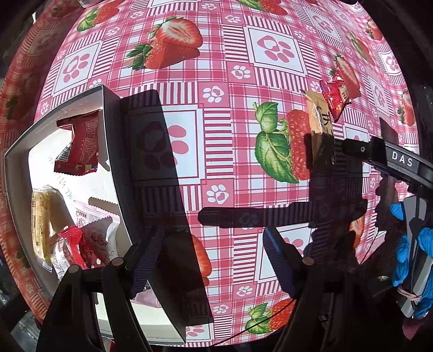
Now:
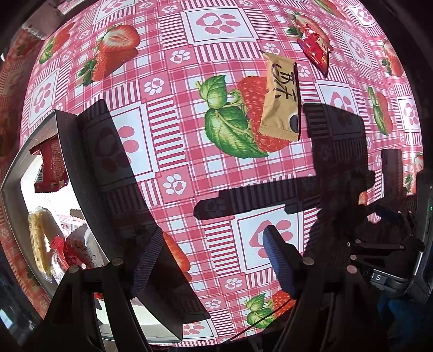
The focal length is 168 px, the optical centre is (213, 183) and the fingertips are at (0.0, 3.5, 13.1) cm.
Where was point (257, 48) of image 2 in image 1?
[305, 84]
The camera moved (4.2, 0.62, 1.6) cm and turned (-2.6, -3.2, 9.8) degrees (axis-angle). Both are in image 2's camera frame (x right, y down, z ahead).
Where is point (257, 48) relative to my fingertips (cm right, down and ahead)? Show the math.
In image 1: (305, 84)
Lens distortion: too large to triangulate
Depth ≈ 11.2 cm
Right of the camera ≈ 4.0 cm
Down from the camera ≈ -12.4 cm
From the fingertips = (right, down, depth) − fingertips = (4.0, -12.4, 11.2) − (0.0, 3.5, 13.1) = (4.0, -15.9, -1.9) cm
Is that point where the fingertips would close? no
